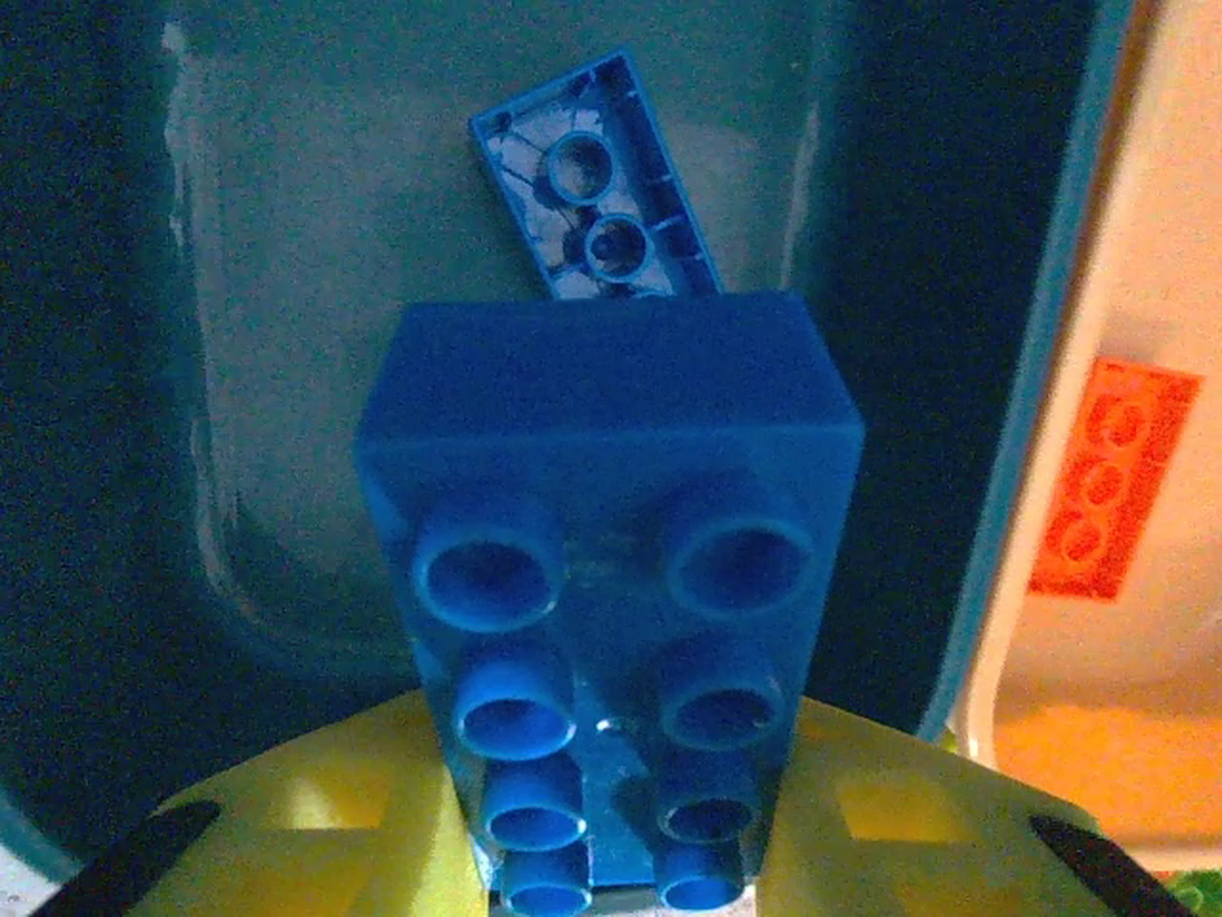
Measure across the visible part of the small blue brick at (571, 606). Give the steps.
Actual size ≈ 3.2 cm
Edges: (404, 611), (824, 599)
Size in pixels = sqrt((824 - 404)^2 + (611 - 599)^2) = 420 px
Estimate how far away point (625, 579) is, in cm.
5.4
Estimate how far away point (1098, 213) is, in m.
0.114
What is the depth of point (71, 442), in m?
0.124
